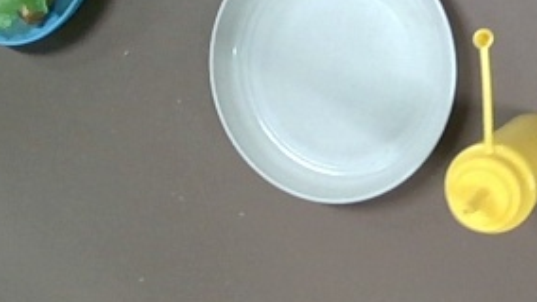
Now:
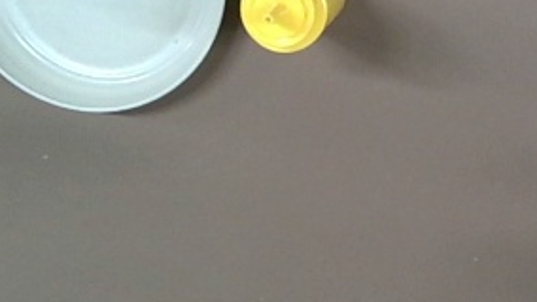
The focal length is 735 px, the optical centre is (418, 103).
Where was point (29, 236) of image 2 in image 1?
[207, 279]
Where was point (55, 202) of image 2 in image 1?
[237, 258]
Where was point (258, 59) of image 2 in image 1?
hidden
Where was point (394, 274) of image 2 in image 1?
out of view
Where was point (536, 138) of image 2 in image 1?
out of view
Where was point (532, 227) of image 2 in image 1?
out of view
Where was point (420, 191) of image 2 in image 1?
out of view
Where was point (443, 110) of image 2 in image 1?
out of view
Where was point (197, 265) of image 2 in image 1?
out of view
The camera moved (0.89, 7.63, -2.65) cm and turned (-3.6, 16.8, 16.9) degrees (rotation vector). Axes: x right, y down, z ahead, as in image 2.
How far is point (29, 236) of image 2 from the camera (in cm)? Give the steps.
Match in image 1: (207, 279)
Lens distortion: small
Without the rotation = (207, 279) rotated by (3.6, -16.8, -16.9) degrees = (18, 344)
Parallax in y = 344 − 236 = 108 px
Pixels from centre = 344 − 103 = 241 px
Depth = (focal length × move down − pixels from centre × move ahead) / parallax = (735 × 7.63 − 241 × (-2.65)) / 108 = (5608.05 − (-638.65)) / 108 = 6246.7 / 108 = 57.8 cm
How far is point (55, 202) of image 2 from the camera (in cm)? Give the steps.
Match in image 1: (237, 258)
Lens distortion: small
Without the rotation = (237, 258) rotated by (3.6, -16.8, -16.9) degrees = (46, 310)
Parallax in y = 310 − 202 = 108 px
Pixels from centre = 310 − 103 = 207 px
Depth = (focal length × move down − pixels from centre × move ahead) / parallax = (735 × 7.63 − 207 × (-2.65)) / 108 = (5608.05 − (-548.55)) / 108 = 6156.6 / 108 = 57.0 cm
